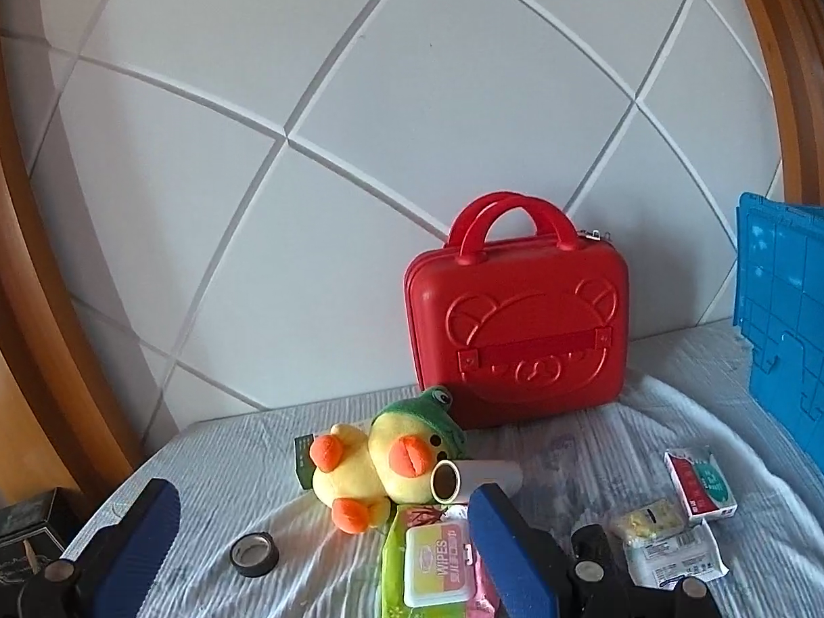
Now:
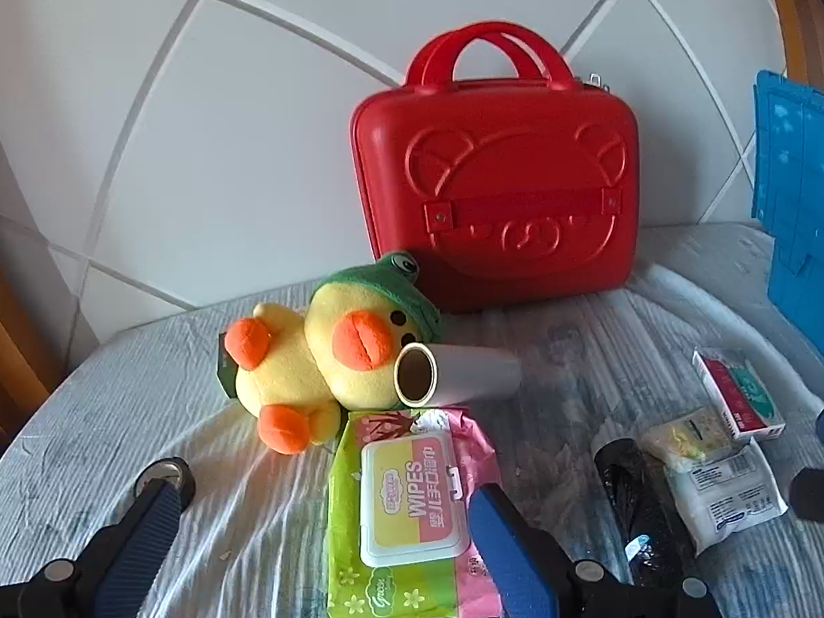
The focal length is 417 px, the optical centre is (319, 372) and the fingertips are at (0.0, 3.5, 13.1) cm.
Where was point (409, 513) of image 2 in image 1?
[437, 573]
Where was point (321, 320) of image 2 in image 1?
[381, 440]
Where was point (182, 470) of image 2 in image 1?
[269, 542]
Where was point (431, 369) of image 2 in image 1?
[456, 478]
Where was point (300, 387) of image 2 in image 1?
[363, 486]
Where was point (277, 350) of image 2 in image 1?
[348, 459]
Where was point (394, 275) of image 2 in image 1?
[433, 406]
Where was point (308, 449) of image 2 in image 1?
[366, 531]
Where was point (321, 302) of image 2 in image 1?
[381, 427]
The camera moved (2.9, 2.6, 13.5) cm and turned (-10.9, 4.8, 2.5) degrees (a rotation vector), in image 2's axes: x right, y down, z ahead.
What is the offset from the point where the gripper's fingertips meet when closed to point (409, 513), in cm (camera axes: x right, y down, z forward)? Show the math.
In image 1: (437, 573)
Lens distortion: too large to triangulate
Depth ≈ 23.4 cm
Right of the camera ≈ 5.3 cm
Down from the camera ≈ 8.3 cm
Offset = (right, down, depth) - fingertips = (5.3, 8.3, 23.4) - (0.0, 3.5, 13.1) = (5.3, 4.8, 10.3) cm
Would the fingertips close on that exact spot? no
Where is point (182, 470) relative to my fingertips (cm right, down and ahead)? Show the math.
In image 1: (269, 542)
Lens distortion: too large to triangulate
Depth ≈ 33.6 cm
Right of the camera ≈ -11.8 cm
Down from the camera ≈ 8.3 cm
Offset = (right, down, depth) - fingertips = (-11.8, 8.3, 33.6) - (0.0, 3.5, 13.1) = (-11.8, 4.8, 20.5) cm
Would the fingertips close on that exact spot? no
